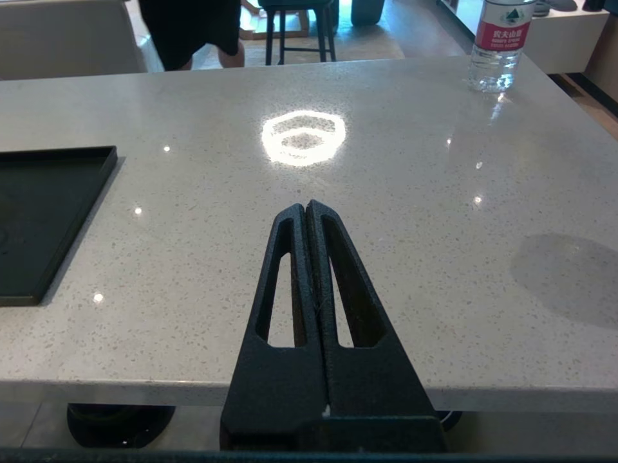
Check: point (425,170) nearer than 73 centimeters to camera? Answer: yes
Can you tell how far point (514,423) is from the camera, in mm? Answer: roughly 687 millimeters
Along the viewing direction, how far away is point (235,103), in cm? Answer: roughly 62.3 centimeters
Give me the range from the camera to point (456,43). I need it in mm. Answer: roughly 3057 millimeters
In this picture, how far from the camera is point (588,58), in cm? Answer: roughly 240.1 centimeters
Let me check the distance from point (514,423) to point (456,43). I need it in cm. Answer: roughly 297.0 centimeters
